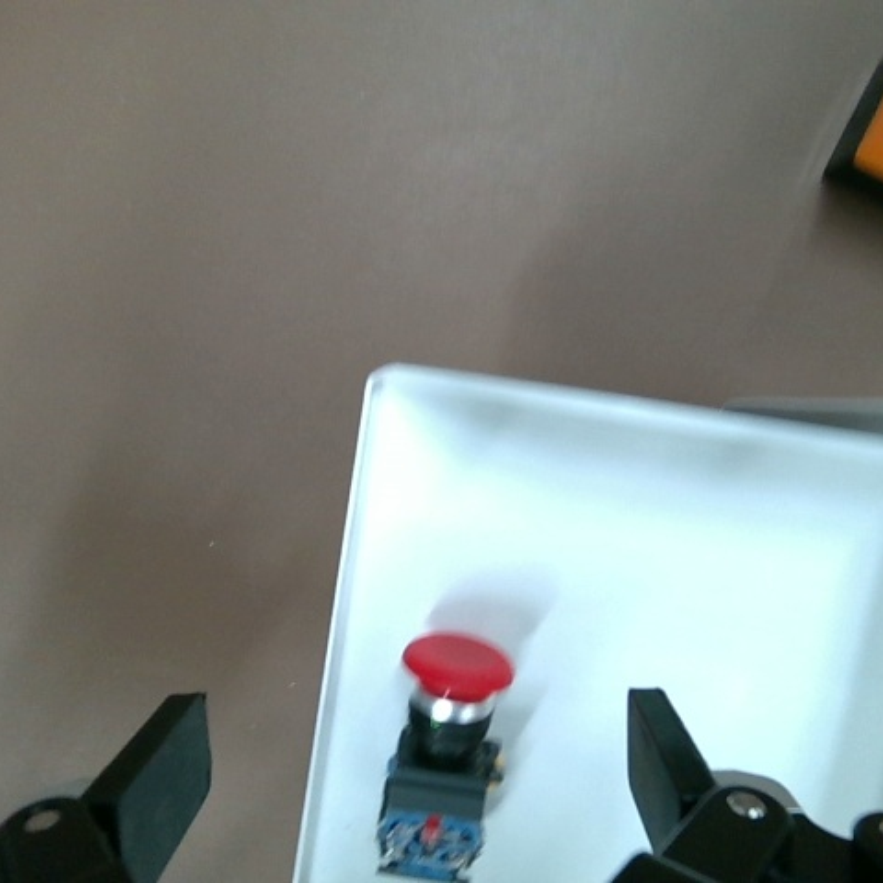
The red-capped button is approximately 4 centimeters in width.
